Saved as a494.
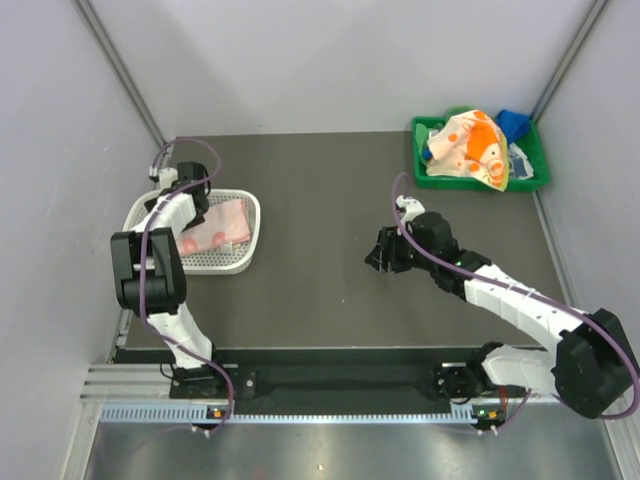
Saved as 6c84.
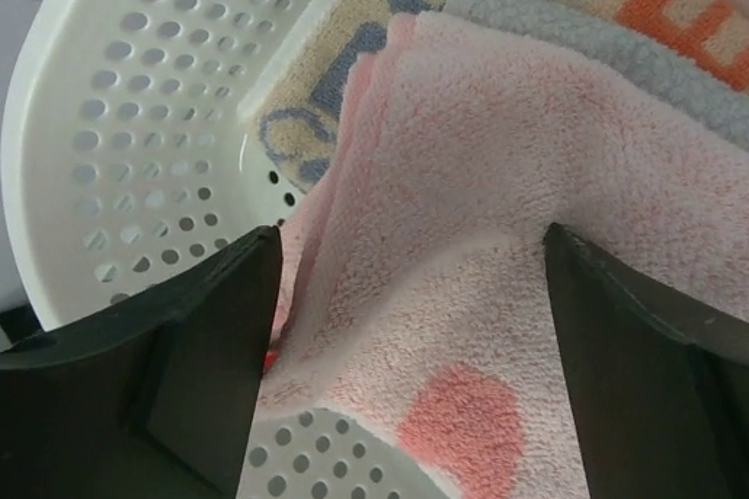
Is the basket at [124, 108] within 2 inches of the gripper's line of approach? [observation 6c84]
No
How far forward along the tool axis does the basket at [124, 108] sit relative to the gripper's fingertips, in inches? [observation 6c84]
2.6
